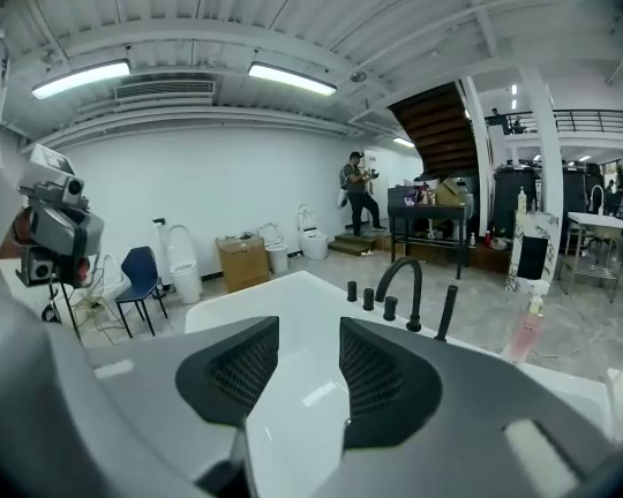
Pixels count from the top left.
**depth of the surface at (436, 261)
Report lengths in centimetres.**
233.0

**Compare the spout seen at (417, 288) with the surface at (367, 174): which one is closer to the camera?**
spout seen at (417, 288)

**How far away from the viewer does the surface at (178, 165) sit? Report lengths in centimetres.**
210.1

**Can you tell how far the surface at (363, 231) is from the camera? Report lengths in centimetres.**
374.4

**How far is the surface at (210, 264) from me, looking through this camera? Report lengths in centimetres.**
266.5

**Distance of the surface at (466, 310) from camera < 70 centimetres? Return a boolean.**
false

